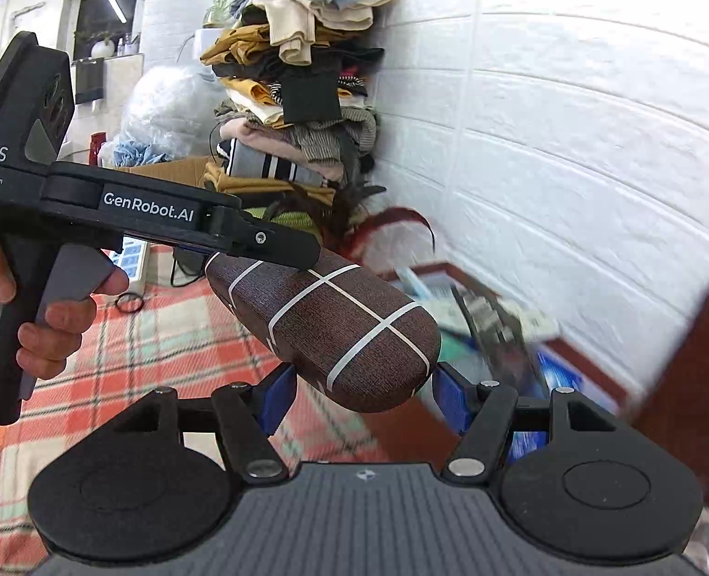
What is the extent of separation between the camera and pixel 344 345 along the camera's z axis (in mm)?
122

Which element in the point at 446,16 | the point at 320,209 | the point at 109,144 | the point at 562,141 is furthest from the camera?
the point at 109,144

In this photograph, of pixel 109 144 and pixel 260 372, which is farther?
pixel 109 144

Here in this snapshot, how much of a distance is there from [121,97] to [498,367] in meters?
2.082

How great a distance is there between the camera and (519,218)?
13.20 inches

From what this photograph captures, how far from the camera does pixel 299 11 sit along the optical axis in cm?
35.1

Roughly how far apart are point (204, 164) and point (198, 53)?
83.4 cm

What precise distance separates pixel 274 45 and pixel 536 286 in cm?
43.5

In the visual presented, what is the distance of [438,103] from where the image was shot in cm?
39.6

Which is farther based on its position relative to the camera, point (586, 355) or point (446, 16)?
point (446, 16)

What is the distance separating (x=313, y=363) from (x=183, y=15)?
82.89 inches

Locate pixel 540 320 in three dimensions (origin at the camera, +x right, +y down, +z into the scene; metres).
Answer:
(0.188, 0.034, 0.314)

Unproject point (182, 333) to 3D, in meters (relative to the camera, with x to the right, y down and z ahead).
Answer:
(-0.233, 0.063, 0.424)

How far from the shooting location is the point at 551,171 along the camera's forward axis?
0.935 feet

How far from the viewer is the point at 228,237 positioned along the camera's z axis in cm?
13.1

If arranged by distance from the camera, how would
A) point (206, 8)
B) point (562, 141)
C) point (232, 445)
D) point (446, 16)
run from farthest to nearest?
point (206, 8), point (446, 16), point (562, 141), point (232, 445)

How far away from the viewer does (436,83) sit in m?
0.388

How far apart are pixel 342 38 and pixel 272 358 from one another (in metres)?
0.483

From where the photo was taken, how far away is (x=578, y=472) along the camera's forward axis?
0.152ft

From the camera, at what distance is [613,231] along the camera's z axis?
0.790ft

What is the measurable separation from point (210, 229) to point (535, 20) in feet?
1.201

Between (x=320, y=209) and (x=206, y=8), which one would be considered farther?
(x=206, y=8)

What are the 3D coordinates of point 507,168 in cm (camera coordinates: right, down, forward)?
(16.6, -13.0, 33.2)
